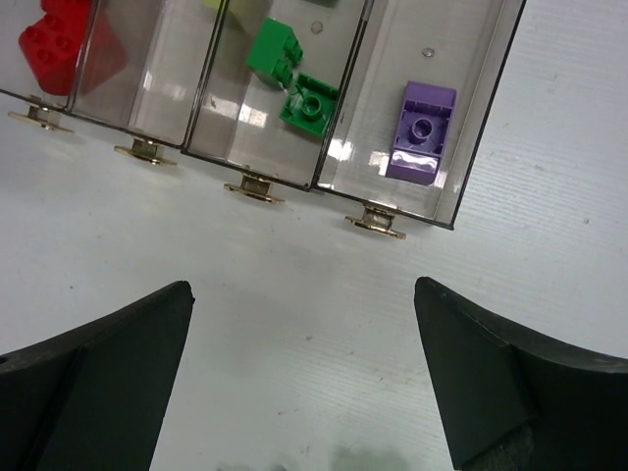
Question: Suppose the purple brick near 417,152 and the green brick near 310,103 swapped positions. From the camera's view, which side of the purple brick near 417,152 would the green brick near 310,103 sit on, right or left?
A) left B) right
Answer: B

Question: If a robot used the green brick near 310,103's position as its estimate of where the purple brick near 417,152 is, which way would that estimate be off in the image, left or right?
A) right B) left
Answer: B

